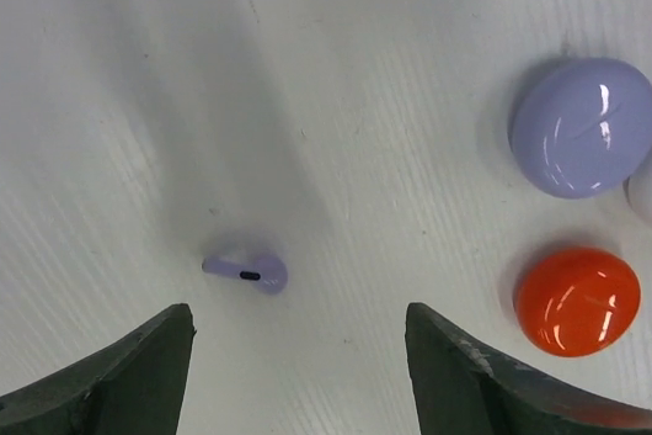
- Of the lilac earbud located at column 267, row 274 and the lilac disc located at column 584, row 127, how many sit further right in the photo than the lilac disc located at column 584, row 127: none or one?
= none
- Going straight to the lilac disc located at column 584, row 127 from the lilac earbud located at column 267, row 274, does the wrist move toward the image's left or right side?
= right
